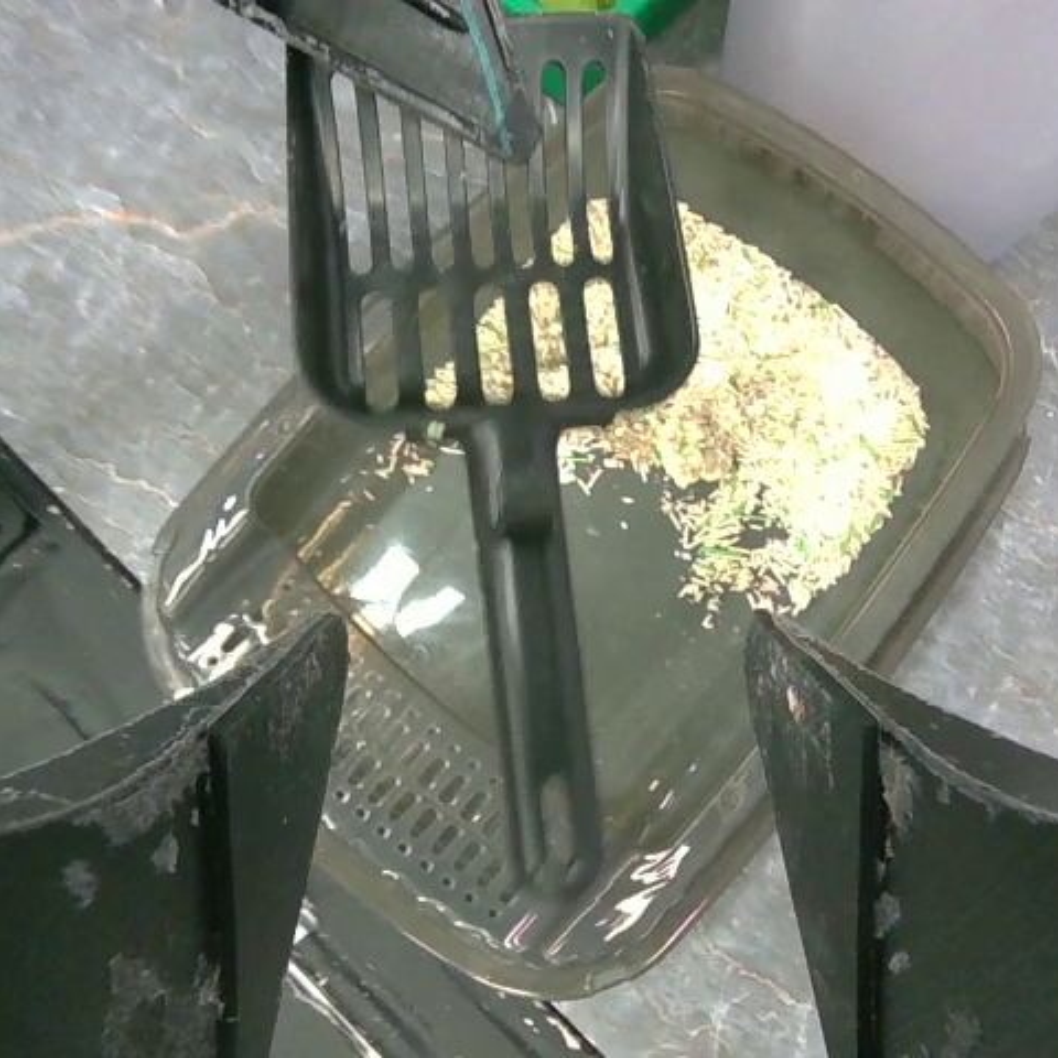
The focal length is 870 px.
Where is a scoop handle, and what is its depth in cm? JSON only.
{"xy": [532, 629], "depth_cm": 19.5}
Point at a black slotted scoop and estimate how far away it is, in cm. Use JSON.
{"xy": [600, 164], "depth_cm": 24.8}
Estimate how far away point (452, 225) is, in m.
0.235
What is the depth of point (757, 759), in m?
0.311
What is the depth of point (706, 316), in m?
0.431
